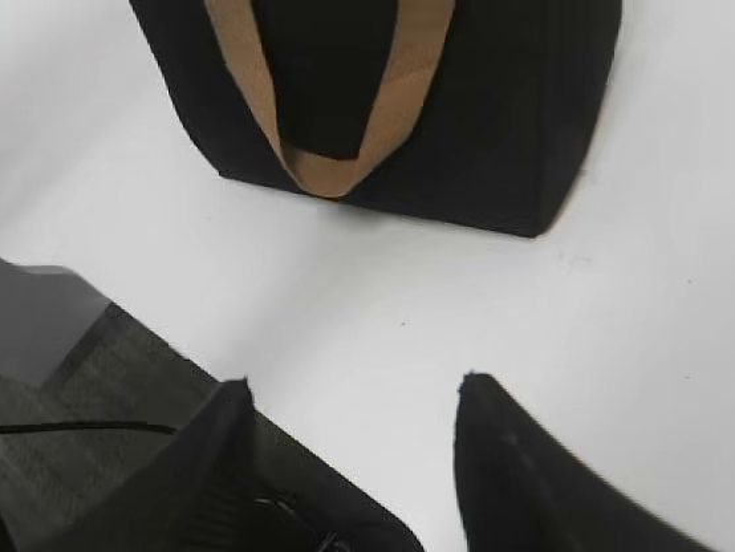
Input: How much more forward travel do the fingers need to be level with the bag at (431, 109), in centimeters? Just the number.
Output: 24
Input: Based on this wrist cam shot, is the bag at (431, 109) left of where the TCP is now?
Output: No.
